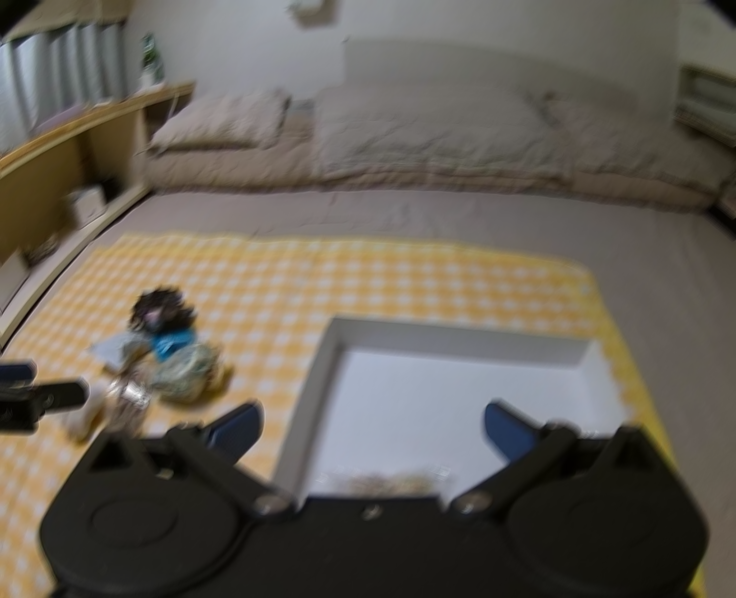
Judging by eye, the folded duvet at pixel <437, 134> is seven hundred seventy-eight millimetres from the camera.
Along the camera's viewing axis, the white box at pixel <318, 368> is three hundred forty millimetres out.
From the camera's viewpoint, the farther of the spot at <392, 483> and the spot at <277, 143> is the spot at <277, 143>.
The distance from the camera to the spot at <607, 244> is six hundred eleven millimetres.
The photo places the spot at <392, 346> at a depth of three hundred ninety-three millimetres.
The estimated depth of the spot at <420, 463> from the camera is two hundred ninety-four millimetres.
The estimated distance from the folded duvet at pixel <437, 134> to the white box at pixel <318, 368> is seven hundred seventeen millimetres.
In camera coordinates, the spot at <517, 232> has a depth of six hundred thirty-three millimetres.
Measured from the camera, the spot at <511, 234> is six hundred twenty-nine millimetres away.
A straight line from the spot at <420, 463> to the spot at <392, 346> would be one hundred forty-four millimetres long.
